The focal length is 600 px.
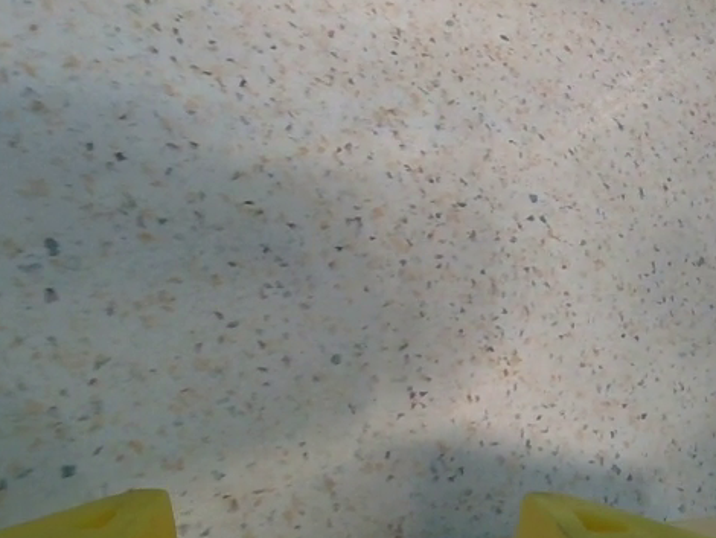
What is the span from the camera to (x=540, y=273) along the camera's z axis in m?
0.22

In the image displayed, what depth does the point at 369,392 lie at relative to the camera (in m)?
0.17

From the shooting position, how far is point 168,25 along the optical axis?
0.17 meters

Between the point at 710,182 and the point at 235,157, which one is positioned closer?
the point at 235,157

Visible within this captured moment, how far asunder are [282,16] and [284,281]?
8.8 cm

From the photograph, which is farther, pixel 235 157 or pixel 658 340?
pixel 658 340

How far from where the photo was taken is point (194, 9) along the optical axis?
177 mm

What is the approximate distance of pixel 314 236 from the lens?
177 mm

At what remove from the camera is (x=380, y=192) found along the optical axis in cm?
19.4

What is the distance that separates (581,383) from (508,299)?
44 millimetres

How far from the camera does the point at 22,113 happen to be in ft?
0.47

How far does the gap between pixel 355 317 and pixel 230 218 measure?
0.152 ft

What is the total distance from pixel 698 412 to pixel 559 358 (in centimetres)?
8.4

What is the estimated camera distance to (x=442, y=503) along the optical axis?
175mm

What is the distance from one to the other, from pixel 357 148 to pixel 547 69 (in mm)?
114

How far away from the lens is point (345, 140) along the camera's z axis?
0.19m

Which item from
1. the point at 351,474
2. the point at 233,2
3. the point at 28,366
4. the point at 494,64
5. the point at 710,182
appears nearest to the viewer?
the point at 28,366

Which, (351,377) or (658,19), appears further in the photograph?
(658,19)

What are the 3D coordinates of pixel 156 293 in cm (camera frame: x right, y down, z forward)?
(-5.1, 0.6, 14.8)

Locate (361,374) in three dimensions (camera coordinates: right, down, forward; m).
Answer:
(0.001, 0.031, 0.173)

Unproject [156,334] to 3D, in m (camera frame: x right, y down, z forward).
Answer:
(-0.050, 0.016, 0.145)

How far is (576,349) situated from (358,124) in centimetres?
11.5

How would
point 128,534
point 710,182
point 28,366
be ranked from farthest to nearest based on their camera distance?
1. point 710,182
2. point 28,366
3. point 128,534
